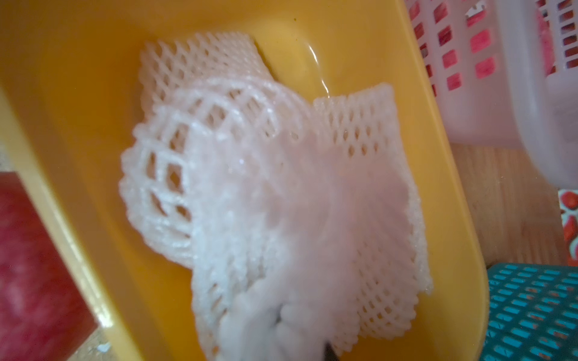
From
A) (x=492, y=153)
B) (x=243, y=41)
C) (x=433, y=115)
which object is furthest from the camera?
(x=492, y=153)

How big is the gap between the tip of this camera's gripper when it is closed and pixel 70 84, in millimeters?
113

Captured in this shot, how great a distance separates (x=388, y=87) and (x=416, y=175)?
0.051m

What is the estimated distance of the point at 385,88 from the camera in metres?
0.117

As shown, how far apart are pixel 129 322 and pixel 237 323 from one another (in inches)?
1.46

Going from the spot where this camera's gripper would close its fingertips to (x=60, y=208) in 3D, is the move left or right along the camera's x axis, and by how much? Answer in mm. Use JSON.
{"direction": "left", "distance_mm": 66}

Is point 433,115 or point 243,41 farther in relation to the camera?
point 243,41

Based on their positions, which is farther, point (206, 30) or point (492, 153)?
point (492, 153)

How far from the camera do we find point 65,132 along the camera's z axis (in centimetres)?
6.6

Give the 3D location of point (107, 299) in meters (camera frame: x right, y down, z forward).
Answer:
(-0.056, 0.036, 0.064)

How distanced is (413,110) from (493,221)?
221mm

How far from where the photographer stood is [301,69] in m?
0.151

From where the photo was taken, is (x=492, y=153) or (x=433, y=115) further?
(x=492, y=153)

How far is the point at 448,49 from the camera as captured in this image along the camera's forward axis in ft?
0.414

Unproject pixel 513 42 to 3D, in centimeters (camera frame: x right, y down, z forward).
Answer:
(11.4, -6.1, 9.9)

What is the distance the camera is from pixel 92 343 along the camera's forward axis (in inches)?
4.41

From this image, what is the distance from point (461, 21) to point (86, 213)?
197mm

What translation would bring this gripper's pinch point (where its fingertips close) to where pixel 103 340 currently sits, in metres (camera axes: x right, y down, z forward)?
(-0.101, 0.036, 0.018)

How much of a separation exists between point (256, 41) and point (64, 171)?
12.6 centimetres

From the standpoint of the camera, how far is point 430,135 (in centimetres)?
10.8

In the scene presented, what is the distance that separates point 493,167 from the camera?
0.232m

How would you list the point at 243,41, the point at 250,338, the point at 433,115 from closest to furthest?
the point at 250,338 < the point at 433,115 < the point at 243,41

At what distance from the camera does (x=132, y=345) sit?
0.067 metres

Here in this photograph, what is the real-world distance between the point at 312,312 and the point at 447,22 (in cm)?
16.7

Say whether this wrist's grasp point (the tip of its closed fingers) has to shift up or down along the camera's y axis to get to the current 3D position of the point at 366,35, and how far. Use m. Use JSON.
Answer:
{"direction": "up", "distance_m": 0.127}

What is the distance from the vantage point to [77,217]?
0.207ft

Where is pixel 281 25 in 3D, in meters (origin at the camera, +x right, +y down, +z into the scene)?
(-0.001, -0.098, 0.142)
